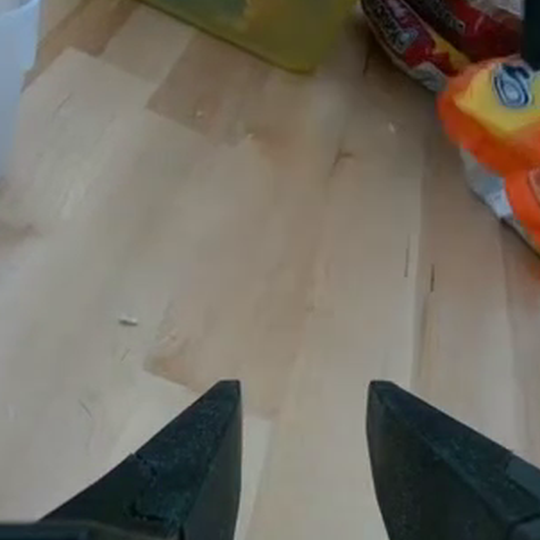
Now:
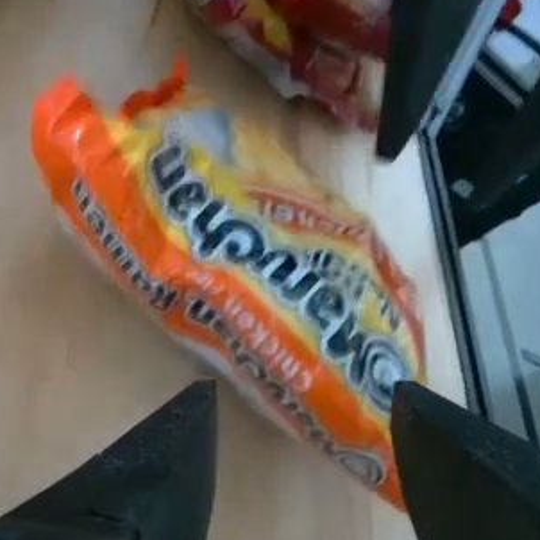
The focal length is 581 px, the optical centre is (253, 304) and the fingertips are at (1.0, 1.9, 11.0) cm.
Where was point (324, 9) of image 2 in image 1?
[499, 38]
